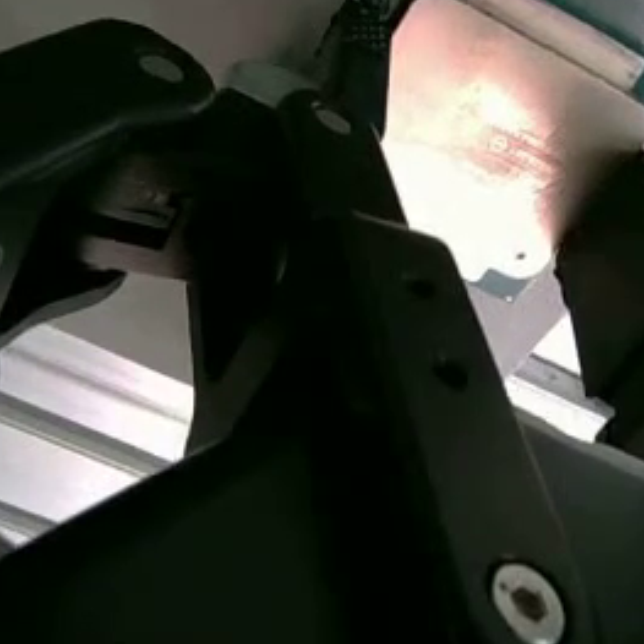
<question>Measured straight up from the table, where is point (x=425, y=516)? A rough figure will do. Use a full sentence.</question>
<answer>Relative to the table, the height of point (x=425, y=516) is 5 inches.</answer>
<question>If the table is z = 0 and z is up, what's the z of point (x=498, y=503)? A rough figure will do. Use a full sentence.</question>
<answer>Relative to the table, the height of point (x=498, y=503) is 5 inches.</answer>
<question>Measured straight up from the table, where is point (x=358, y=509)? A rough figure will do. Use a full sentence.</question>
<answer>Relative to the table, the height of point (x=358, y=509) is 4 inches.</answer>
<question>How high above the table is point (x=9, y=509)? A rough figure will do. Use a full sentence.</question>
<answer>Point (x=9, y=509) is 0 inches above the table.</answer>
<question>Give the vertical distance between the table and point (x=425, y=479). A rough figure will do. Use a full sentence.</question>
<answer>Point (x=425, y=479) is 5 inches above the table.</answer>
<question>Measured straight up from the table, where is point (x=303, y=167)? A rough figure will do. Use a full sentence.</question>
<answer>Relative to the table, the height of point (x=303, y=167) is 3 inches.</answer>
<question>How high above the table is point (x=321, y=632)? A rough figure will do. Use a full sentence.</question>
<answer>Point (x=321, y=632) is 5 inches above the table.</answer>
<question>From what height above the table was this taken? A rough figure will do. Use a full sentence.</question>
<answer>The lens's height over the table is 6 inches.</answer>
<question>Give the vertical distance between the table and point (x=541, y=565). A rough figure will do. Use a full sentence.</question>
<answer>Relative to the table, the height of point (x=541, y=565) is 5 inches.</answer>
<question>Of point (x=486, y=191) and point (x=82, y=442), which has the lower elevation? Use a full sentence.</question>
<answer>The one that's lower is point (x=82, y=442).</answer>
